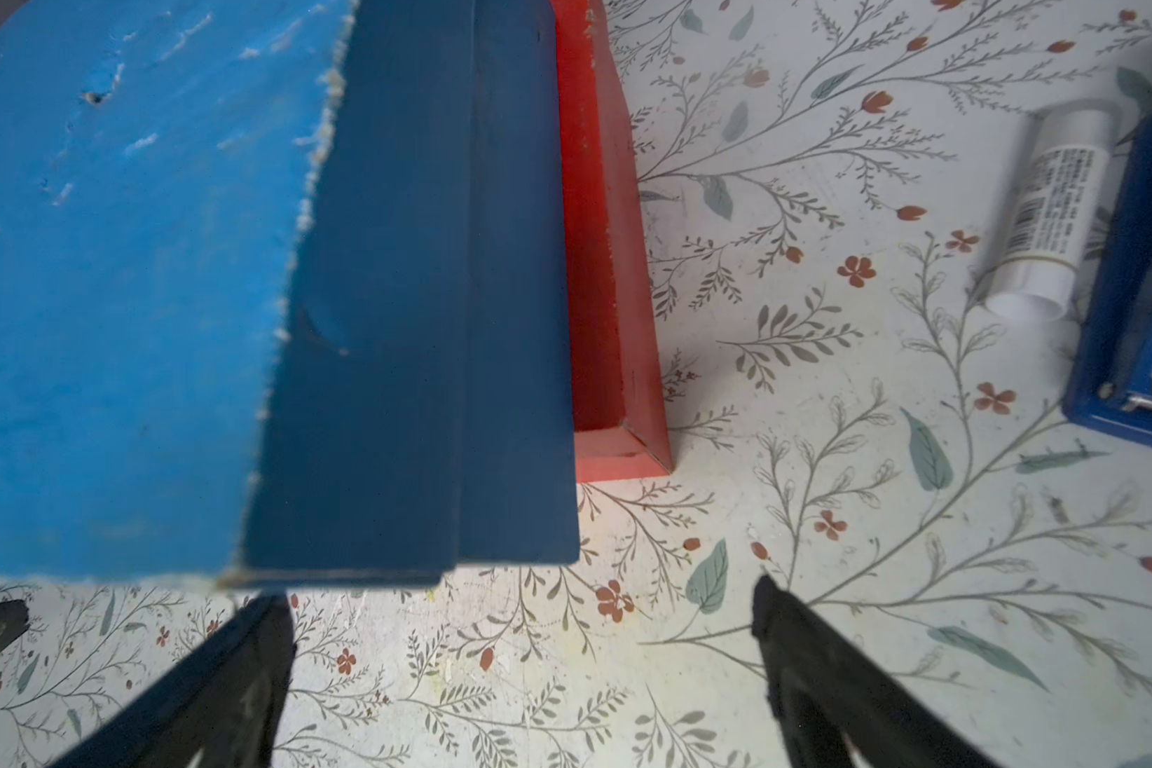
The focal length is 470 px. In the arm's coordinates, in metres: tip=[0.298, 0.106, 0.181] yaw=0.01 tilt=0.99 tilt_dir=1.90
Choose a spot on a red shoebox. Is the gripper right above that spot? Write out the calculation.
Red shoebox: at (616, 361)
Spot straight below the gripper: (680, 608)
Error right in the image ≈ 0.007 m (measured in the arm's xy plane; from this camera angle, the point appears left of the landing spot)
Error up in the image ≈ 0.074 m
Image right, in the arm's axes = (cos(yaw), sin(yaw)) = (cos(0.01), sin(0.01)) = (1.000, 0.010)
Image up, in the arm's axes = (-sin(yaw), cos(yaw)) = (-0.010, 1.000)
Move = error right · image right + error up · image up = 0.007 · (1.000, 0.010) + 0.074 · (-0.010, 1.000) = (0.006, 0.074) m
Goal = tip + move = (0.298, 0.106) + (0.006, 0.074) = (0.304, 0.180) m
Length of the move = √(0.006² + 0.074²) = 0.074 m
Lined up (within 0.02 m)? 0.074 ≥ 0.02, so no
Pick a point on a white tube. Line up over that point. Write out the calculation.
White tube: at (1078, 130)
Spot straight below the gripper: (680, 608)
Error right in the image ≈ 0.203 m
Error up in the image ≈ 0.181 m
Image right, in the arm's axes = (cos(yaw), sin(yaw)) = (cos(0.01), sin(0.01)) = (1.000, 0.010)
Image up, in the arm's axes = (-sin(yaw), cos(yaw)) = (-0.010, 1.000)
Move = error right · image right + error up · image up = 0.203 · (1.000, 0.010) + 0.181 · (-0.010, 1.000) = (0.201, 0.183) m
Goal = tip + move = (0.298, 0.106) + (0.201, 0.183) = (0.499, 0.289) m
Length of the move = √(0.201² + 0.183²) = 0.272 m
Lined up to begin with (within 0.02 m)? 0.272 ≥ 0.02, so no
